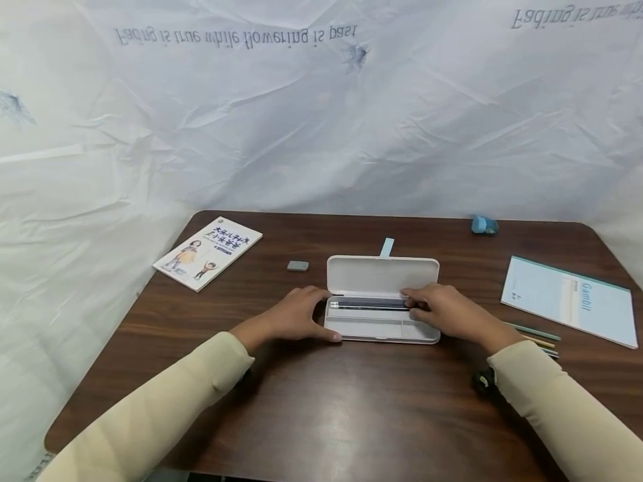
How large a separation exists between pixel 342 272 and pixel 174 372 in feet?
1.035

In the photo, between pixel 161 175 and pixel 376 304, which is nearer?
pixel 376 304

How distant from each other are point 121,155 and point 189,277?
0.961 feet

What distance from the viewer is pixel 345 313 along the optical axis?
0.582 metres

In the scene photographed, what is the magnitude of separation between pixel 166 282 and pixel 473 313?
1.966 feet

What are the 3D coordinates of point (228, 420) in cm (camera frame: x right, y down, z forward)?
(-14.0, 30.1, 47.4)

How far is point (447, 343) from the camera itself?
53.3 centimetres

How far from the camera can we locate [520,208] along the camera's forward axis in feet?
2.316

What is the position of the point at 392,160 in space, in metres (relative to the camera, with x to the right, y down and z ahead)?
(0.148, -0.187, 0.642)

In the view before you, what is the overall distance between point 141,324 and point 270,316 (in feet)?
0.949

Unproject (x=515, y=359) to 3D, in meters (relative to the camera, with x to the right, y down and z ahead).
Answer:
(0.247, 0.167, 0.391)

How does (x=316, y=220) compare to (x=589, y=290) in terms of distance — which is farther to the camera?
(x=316, y=220)

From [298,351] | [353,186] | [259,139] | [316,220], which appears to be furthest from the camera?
[316,220]

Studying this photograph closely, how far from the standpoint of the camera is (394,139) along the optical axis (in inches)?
23.87

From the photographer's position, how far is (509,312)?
22.48 inches

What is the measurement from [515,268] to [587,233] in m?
0.263

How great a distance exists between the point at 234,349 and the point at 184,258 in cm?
37.2

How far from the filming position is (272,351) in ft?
1.800

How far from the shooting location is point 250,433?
0.458 meters

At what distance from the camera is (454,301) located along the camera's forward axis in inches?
18.42

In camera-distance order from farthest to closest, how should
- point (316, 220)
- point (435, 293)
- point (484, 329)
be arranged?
1. point (316, 220)
2. point (435, 293)
3. point (484, 329)

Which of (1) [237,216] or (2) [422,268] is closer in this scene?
(2) [422,268]

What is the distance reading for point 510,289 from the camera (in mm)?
603
